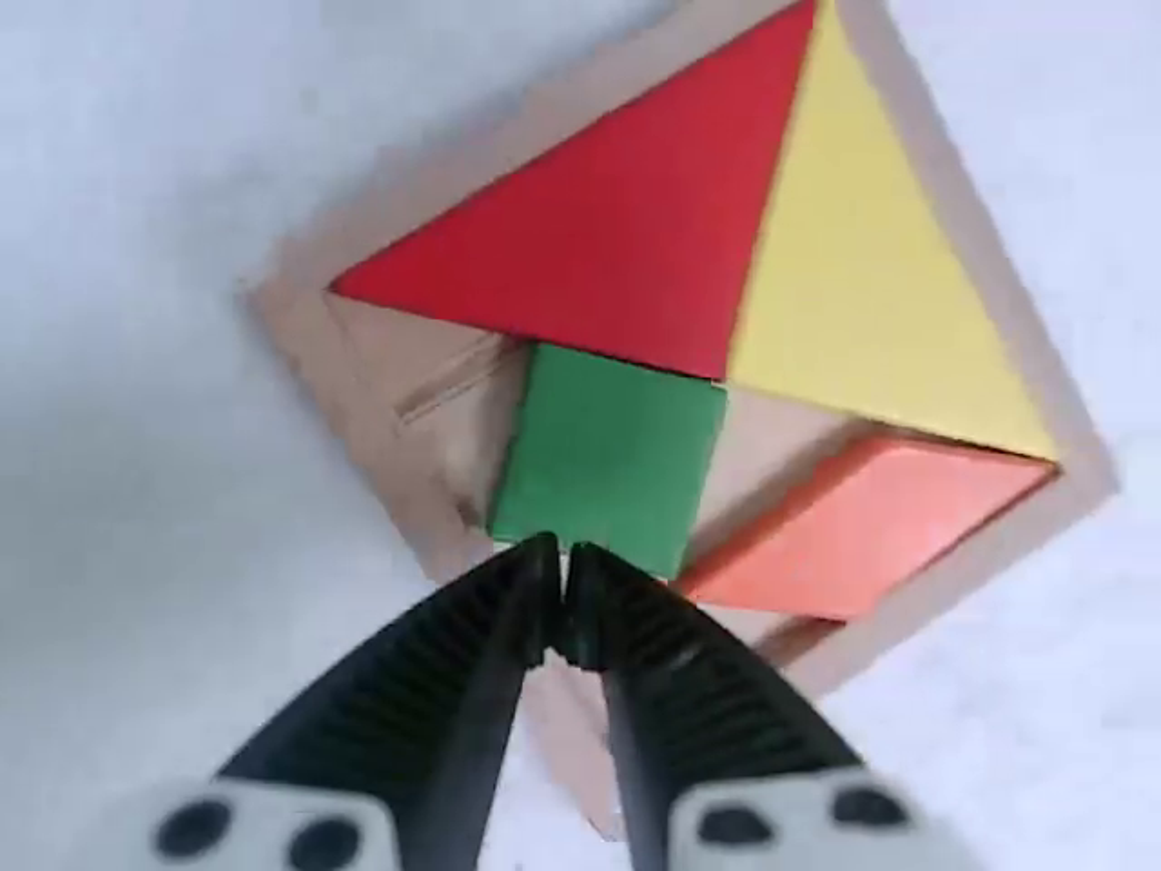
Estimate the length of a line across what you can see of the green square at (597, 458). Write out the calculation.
True size ~ 3.5 cm
Edges: (514, 440), (703, 483)
Size in the image = sqrt((703 - 514)**2 + (483 - 440)**2) = 194 px
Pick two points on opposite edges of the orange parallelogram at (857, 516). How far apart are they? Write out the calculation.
True size ~ 2.8 cm
Edges: (818, 463), (904, 580)
Size in the image = sqrt((904 - 818)**2 + (580 - 463)**2) = 145 px
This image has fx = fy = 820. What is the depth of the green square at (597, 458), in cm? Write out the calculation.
Depth = focal length * true size / size in the image = 820 * 3.5 / 194 = 14.8 cm
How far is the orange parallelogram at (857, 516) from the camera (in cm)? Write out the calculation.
Depth = focal length * true size / size in the image = 820 * 2.8 / 145 = 15.8 cm
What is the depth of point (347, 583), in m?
0.149
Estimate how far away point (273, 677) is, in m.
0.148
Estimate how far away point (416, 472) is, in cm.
14.2
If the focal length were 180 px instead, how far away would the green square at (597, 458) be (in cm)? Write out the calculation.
Depth = focal length * true size / size in the image = 180 * 3.5 / 194 = 3.2 cm
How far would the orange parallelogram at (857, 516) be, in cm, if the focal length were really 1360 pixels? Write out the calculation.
Depth = focal length * true size / size in the image = 1360 * 2.8 / 145 = 26.3 cm
